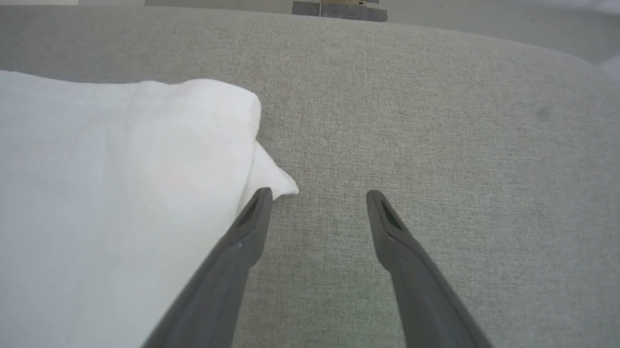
1. How far is the point at (438, 16) from me, looking through this camera?
61.5 centimeters
2. How distant is the point at (358, 28) from the point at (462, 100)?
9.4 centimeters
3. I need to know: is the point at (176, 275) over 5 centimeters from the camera? True or false?
true
4. What's the depth to the point at (462, 100)?
16.2 centimeters
